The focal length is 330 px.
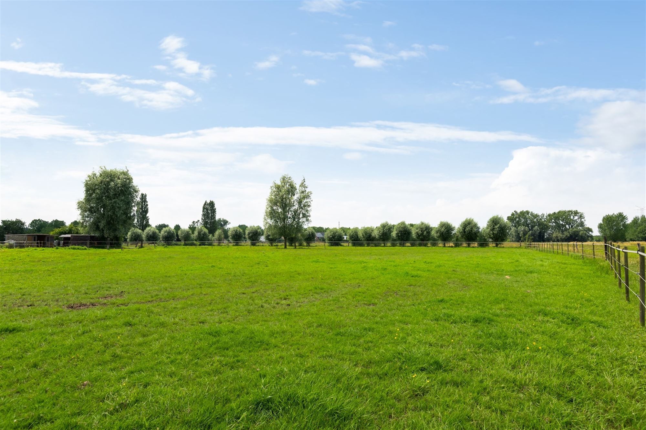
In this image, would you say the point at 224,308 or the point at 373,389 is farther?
the point at 224,308

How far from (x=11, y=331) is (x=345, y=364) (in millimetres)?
7726

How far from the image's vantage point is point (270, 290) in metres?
12.9

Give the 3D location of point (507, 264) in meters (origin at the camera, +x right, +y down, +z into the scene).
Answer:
(12.57, 3.35, 22.78)

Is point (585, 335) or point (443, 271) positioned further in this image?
point (443, 271)

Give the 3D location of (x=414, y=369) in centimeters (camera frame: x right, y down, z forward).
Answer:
(150, 252, 546)

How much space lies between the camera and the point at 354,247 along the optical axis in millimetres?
71875

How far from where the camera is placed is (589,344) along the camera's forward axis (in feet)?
21.5

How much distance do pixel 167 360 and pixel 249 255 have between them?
28448 mm

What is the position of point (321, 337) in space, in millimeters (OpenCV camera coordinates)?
(-38, 2590, 7086)

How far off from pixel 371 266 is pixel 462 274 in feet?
18.4

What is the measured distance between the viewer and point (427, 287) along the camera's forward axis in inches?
528

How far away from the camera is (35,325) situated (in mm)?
7992

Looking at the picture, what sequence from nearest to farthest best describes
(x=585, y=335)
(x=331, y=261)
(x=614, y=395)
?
(x=614, y=395), (x=585, y=335), (x=331, y=261)

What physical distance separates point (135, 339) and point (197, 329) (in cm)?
123

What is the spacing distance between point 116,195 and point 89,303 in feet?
189

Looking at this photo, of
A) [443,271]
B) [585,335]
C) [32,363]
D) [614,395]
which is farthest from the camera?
[443,271]

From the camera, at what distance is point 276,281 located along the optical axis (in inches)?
596

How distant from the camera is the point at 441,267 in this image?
20.4m

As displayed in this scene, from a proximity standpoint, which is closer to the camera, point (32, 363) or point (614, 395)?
point (614, 395)

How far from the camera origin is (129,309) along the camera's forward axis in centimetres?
965

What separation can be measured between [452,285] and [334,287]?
493cm

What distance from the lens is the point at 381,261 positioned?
25.0 meters
